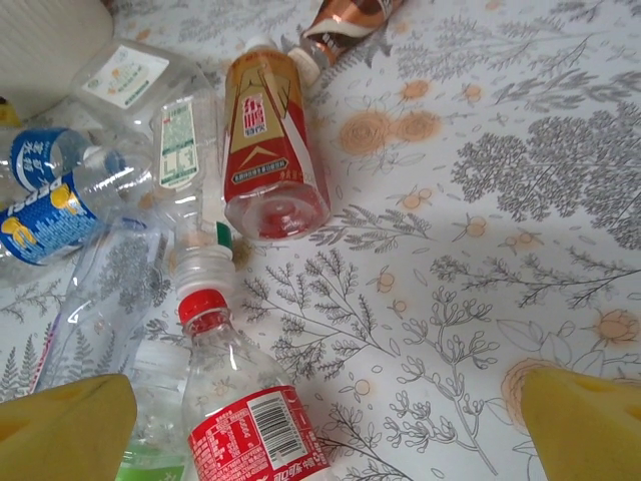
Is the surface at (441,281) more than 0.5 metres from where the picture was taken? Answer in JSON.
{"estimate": false}
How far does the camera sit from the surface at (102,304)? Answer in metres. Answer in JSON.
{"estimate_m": 0.322}
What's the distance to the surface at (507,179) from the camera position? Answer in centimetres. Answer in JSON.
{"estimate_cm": 26.3}
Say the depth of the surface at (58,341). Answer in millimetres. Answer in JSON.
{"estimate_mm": 318}
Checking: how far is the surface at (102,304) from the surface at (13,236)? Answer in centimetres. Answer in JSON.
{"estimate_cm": 8.6}
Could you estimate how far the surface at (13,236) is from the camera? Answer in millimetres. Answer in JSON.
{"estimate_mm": 309}
